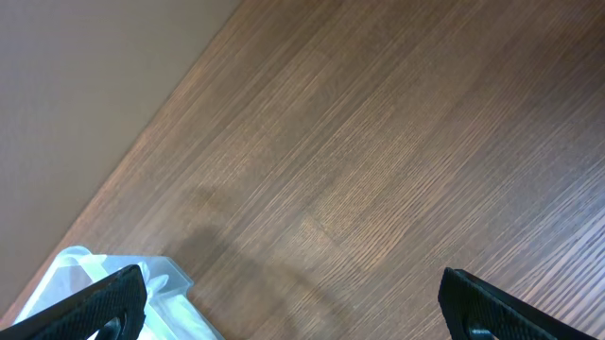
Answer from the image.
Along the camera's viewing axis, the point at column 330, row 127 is 15 inches out.
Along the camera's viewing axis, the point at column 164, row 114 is 19 inches out.
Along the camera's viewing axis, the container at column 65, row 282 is 13 inches out.
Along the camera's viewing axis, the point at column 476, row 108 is 13 inches out.
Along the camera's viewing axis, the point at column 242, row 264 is 16 inches out.
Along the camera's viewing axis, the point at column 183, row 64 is 18 inches out.
